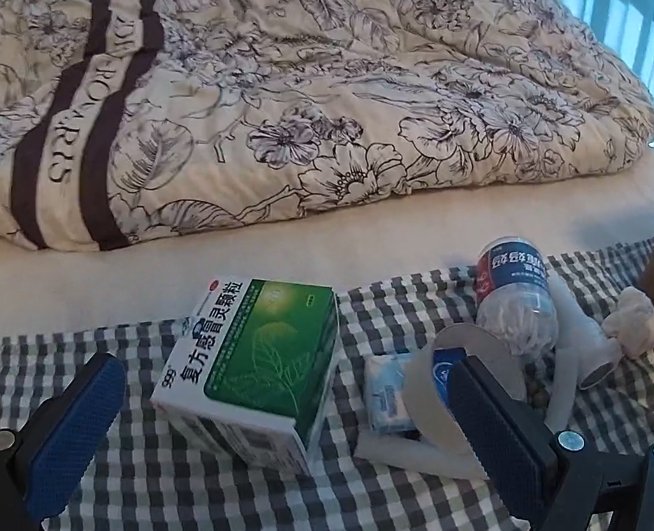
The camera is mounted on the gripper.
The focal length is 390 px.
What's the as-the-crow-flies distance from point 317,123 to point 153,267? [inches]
8.3 inches

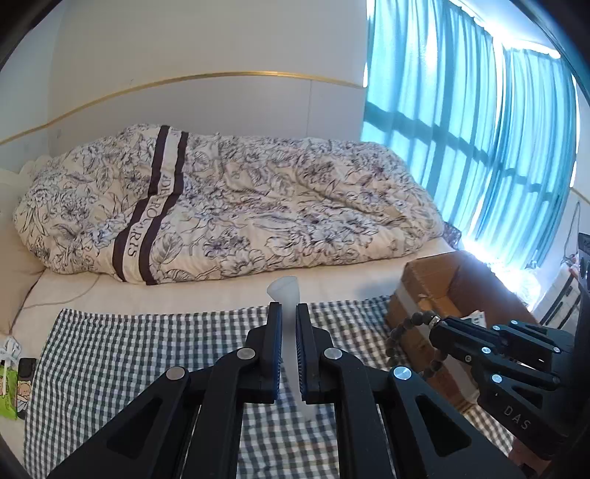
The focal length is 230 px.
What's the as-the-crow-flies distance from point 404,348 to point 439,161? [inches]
64.9 inches

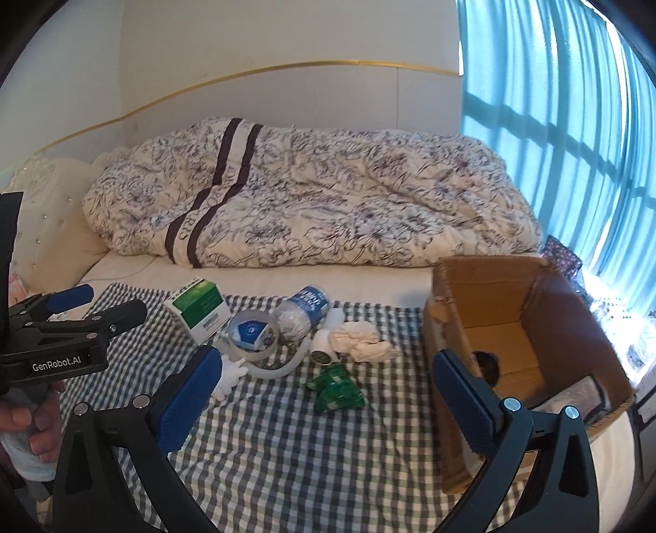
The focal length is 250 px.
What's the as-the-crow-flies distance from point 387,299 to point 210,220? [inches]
19.7 inches

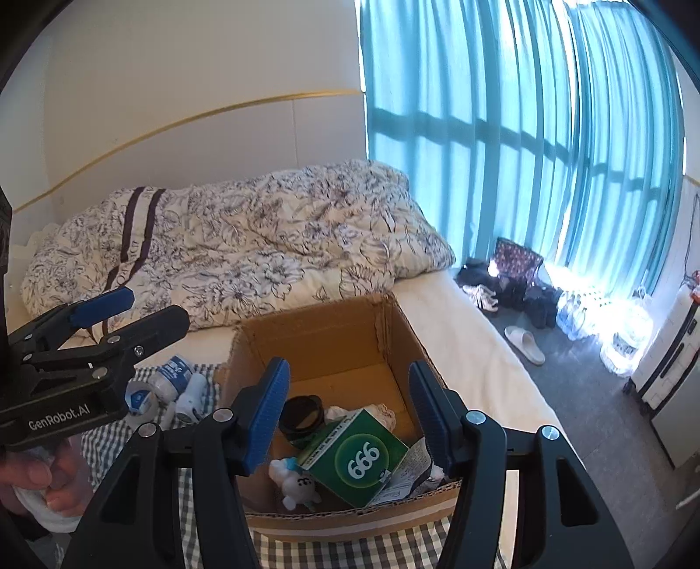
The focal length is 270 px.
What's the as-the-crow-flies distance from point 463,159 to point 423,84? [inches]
18.4 inches

